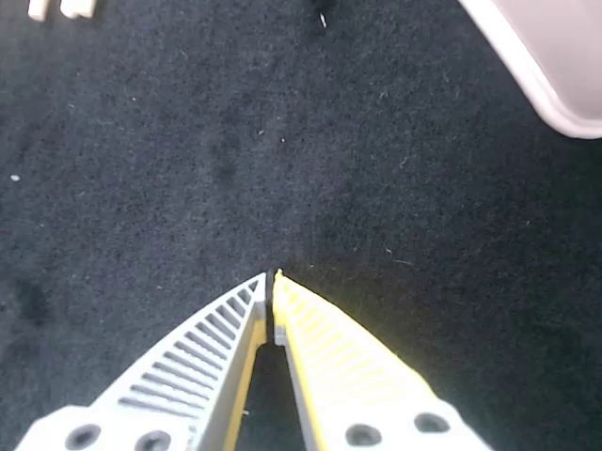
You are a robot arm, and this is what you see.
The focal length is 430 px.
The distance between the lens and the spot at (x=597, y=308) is 5 in.
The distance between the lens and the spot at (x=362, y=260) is 5 in.
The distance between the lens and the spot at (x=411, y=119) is 6 in.
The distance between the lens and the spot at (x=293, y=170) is 6 in.
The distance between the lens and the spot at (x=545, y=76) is 6 in.
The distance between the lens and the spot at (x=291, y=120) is 6 in.
